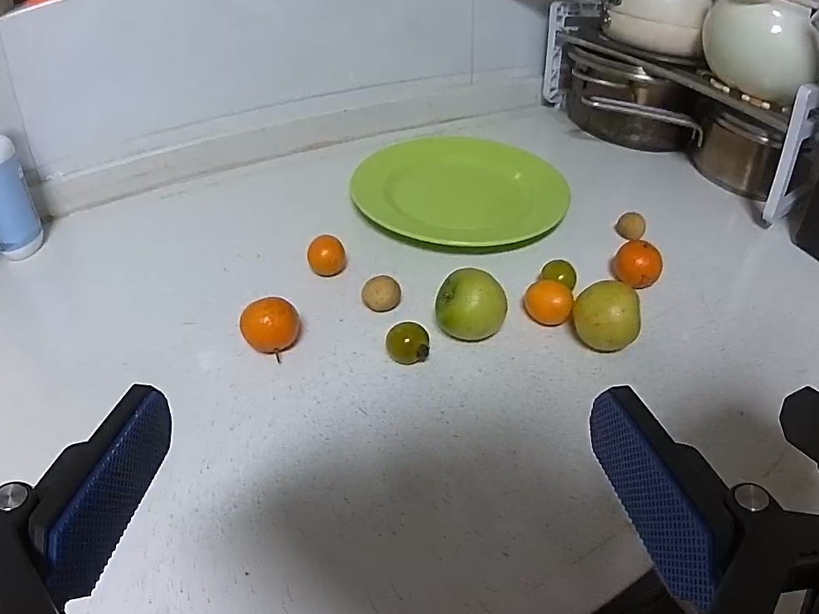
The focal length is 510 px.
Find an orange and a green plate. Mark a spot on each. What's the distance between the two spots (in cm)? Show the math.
Orange: at (550, 301), depth ~ 35.6 cm
Green plate: at (448, 192), depth ~ 52.9 cm
Gap in the image plane ~ 10.9 cm
Depth gap = 52.9 - 35.6 = 17.3 cm
Straight-line distance = sqrt(gap in the image plane**2 + depth gap**2) = sqrt(10.9**2 + 17.3**2) = 20.4 cm
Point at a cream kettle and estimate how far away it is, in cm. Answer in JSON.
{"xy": [761, 39], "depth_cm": 39.4}
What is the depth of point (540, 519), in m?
0.241
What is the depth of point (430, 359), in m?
0.347
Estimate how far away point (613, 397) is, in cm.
10.0
